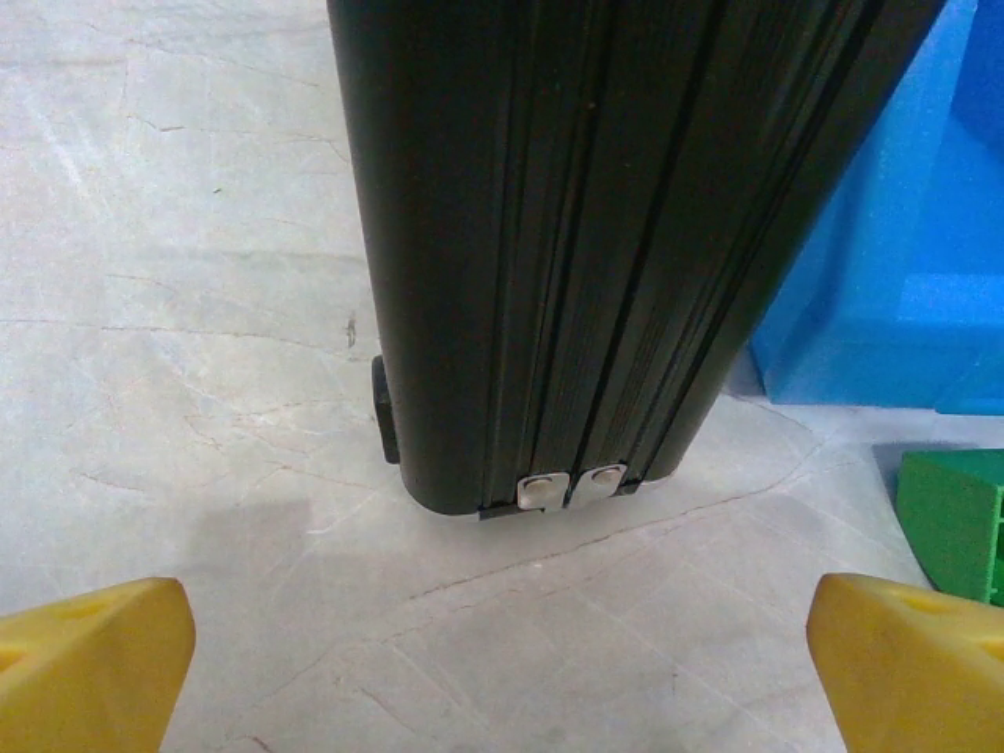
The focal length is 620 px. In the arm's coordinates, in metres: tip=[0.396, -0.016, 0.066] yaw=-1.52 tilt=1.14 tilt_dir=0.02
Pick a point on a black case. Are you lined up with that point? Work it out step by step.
Black case: pixel (593, 181)
Going straight down, the gripper lands at: (482, 688)
Error right in the picture ≈ 0.007 m
Error up in the picture ≈ 0.029 m
Picture right, in the arm's axes = (cos(yaw), sin(yaw)) = (cos(-1.52), sin(-1.52)) = (0.051, -0.999)
Picture up, in the arm's axes = (-sin(yaw), cos(yaw)) = (0.999, 0.051)
Move = error right × picture right + error up × picture up = 0.007 × (0.051, -0.999) + 0.029 × (0.999, 0.051) = (0.029, -0.006) m
Target = tip + move = (0.396, -0.016) + (0.029, -0.006) = (0.425, -0.022) m
Length of the move = √(0.029² + (-0.006)²) = 0.030 m
Lined up (within 0.02 m)? 0.030 ≥ 0.02, so no
